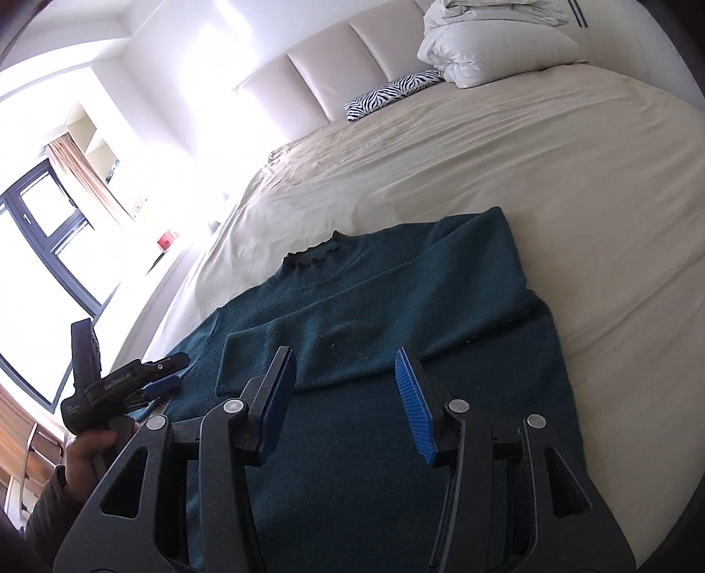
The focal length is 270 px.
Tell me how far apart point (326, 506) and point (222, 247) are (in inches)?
27.02

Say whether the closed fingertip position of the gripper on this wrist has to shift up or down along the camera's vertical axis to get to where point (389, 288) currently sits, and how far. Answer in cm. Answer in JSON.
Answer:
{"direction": "up", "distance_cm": 2.8}

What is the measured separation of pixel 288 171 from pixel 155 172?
3.818ft

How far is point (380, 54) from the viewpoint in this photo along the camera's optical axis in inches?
42.88

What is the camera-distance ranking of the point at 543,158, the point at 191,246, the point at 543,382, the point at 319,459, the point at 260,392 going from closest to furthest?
the point at 260,392
the point at 543,382
the point at 319,459
the point at 543,158
the point at 191,246

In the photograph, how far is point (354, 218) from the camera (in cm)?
41.8

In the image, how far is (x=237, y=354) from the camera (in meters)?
0.32

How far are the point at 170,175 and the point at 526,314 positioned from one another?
6.667 feet

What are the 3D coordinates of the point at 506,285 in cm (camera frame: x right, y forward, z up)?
(13.2, 19.3, -0.4)

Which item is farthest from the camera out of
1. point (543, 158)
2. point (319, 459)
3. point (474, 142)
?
point (474, 142)

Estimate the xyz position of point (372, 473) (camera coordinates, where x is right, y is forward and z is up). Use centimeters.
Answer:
(1.9, 15.1, -13.1)

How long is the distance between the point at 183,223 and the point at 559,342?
2140mm

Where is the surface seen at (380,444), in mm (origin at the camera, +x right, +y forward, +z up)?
(25, 165, -114)

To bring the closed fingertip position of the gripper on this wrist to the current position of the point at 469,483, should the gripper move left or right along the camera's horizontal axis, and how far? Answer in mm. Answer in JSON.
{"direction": "right", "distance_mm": 26}

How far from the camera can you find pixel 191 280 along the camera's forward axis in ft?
2.22

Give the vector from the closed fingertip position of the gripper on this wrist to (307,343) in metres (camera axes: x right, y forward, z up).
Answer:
(-0.039, 0.143, -0.028)

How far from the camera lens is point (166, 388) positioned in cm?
29.7

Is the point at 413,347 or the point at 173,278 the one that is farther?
the point at 173,278

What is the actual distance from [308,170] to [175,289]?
1.04m

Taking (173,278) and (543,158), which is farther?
(173,278)

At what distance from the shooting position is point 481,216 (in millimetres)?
265

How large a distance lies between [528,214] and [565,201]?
53mm

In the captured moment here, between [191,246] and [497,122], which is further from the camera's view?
[191,246]

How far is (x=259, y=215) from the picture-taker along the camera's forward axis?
2.363ft

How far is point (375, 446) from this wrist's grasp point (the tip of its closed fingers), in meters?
0.09

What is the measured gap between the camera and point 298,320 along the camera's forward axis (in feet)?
1.00

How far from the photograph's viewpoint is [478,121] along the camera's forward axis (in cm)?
46.0
